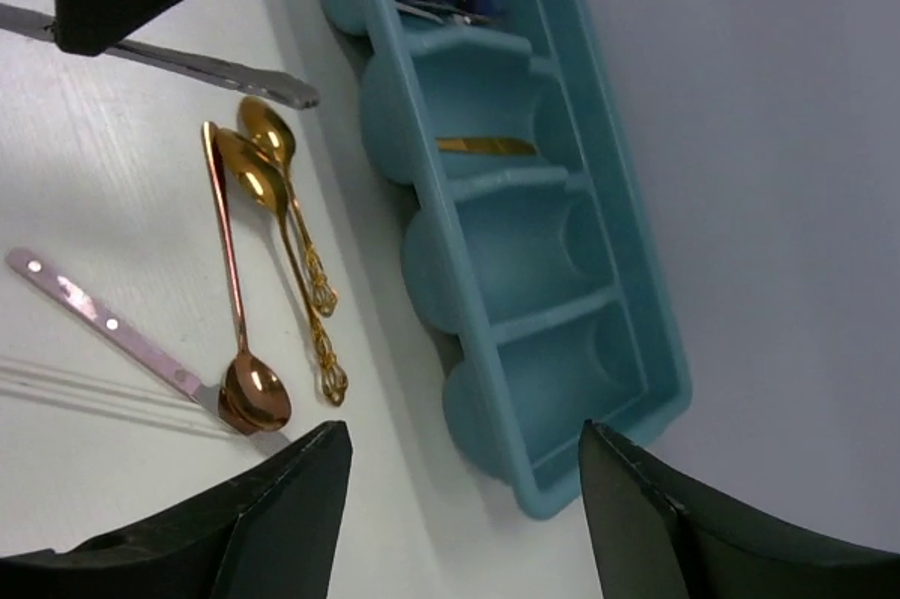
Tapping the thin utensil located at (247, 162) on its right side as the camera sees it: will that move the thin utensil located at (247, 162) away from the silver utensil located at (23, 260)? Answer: no
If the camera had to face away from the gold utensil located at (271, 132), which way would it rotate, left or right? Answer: right
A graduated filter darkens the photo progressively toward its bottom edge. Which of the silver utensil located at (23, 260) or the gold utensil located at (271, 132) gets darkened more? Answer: the silver utensil
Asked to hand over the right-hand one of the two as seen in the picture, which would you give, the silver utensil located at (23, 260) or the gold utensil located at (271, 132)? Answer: the gold utensil
